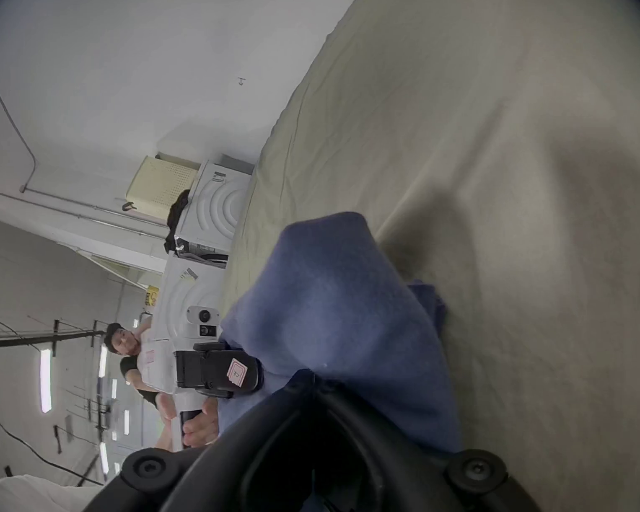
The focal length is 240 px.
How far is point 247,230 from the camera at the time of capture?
0.67 meters

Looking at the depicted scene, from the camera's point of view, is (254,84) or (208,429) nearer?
(208,429)

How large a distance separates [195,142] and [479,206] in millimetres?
1745

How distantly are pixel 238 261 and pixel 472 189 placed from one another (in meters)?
0.69

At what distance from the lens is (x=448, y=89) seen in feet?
0.30

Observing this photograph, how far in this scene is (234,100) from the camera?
1.05 metres

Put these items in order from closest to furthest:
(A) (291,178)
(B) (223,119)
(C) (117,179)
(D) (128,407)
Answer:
(A) (291,178)
(B) (223,119)
(C) (117,179)
(D) (128,407)

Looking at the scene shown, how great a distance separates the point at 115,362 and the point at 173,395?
4728mm

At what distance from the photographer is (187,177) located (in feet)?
4.87

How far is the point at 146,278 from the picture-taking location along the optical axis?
13.982ft

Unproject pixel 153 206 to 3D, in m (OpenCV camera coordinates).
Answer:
(-1.132, -0.357, 1.351)

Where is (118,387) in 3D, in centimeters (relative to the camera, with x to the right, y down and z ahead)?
(-359.2, 228.2, 276.1)

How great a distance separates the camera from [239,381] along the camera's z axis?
0.17m

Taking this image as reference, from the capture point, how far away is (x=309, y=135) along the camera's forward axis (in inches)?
12.30

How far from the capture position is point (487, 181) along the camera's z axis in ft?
0.23

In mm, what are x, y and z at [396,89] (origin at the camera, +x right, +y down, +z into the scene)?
(54, -118, 137)

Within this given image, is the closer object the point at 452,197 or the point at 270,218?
the point at 452,197

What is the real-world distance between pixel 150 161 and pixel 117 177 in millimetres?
811

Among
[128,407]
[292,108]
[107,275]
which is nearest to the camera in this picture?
[292,108]

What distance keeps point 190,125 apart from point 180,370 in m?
1.55

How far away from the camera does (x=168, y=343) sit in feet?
0.71

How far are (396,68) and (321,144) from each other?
127 mm

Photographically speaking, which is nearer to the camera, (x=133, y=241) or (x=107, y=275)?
(x=133, y=241)
